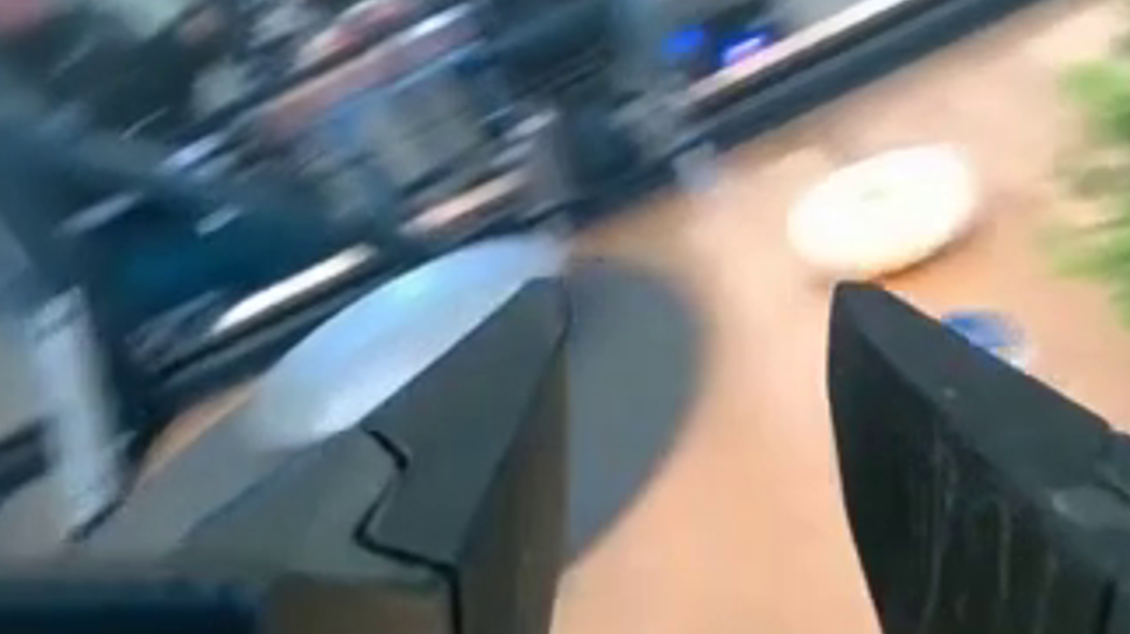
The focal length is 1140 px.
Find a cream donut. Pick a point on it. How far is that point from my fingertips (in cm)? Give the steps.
Where the fingertips would meet: at (714, 356), depth ≈ 10.9 cm
Cream donut: at (890, 208), depth ≈ 56.6 cm
Forward = object depth - fingertip depth = 56.6 - 10.9 = 45.7 cm
Right of the fingertips ≈ 13.2 cm
Down from the fingertips ≈ 0.5 cm
Total distance = sqrt(forward^2 + right^2 + down^2) = sqrt(45.7^2 + 13.2^2 + 0.5^2) = 47.6 cm
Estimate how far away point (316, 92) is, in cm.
206.6
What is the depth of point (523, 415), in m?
0.08
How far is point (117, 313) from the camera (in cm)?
76.3
